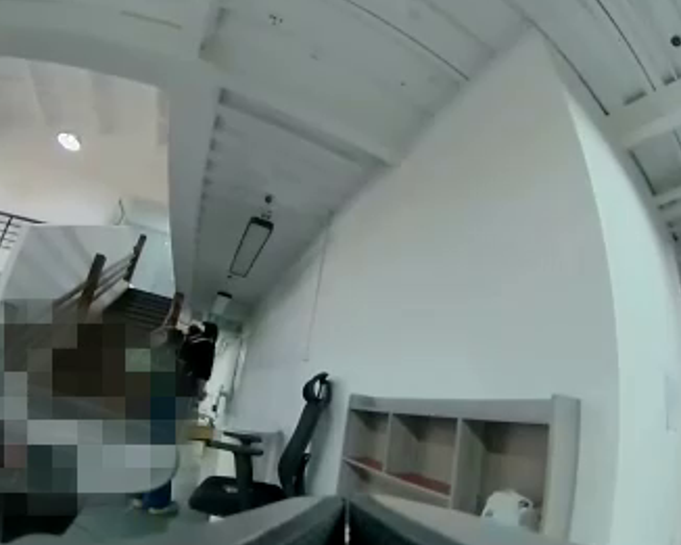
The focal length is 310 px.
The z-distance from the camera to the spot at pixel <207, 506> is 1.14 metres.
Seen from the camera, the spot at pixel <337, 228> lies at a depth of 2.57 metres.
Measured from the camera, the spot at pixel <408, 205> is 1.64 metres away.
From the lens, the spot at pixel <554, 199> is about 0.84 metres away.
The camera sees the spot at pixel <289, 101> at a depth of 1.68 metres.
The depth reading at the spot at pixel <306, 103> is 1.73 metres.
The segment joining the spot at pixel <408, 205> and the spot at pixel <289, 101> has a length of 0.86 metres.
